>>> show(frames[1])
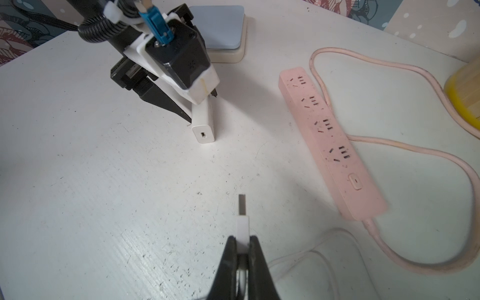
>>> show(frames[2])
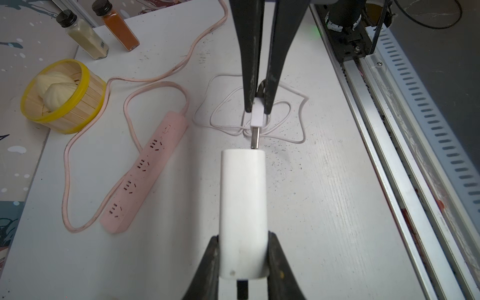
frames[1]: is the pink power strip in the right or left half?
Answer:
right
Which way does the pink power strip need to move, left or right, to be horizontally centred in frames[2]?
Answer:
right
